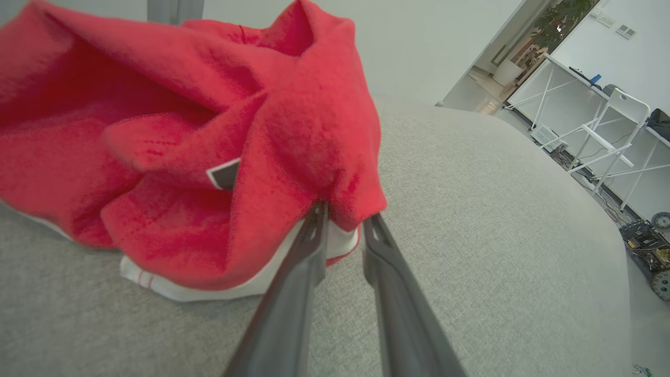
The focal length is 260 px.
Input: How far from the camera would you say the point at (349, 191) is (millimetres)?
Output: 92 millimetres
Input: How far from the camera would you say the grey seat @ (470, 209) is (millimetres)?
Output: 265 millimetres
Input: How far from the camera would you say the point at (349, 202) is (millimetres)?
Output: 92 millimetres
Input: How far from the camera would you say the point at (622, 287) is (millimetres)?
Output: 354 millimetres
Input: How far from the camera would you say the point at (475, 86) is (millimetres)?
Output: 3449 millimetres
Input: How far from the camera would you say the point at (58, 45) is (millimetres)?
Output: 92 millimetres
